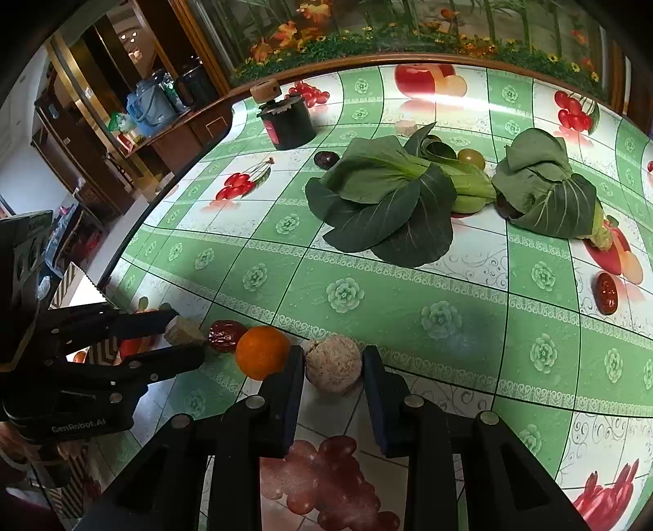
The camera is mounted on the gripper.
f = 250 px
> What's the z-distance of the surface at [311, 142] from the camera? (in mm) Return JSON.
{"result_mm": 268}
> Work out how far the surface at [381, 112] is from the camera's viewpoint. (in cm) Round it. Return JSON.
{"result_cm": 26}
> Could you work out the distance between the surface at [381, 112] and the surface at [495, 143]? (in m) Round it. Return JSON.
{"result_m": 0.15}
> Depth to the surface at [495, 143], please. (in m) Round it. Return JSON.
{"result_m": 0.19}
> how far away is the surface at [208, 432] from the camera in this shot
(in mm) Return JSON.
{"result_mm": 66}
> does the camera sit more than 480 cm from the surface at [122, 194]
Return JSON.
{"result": false}
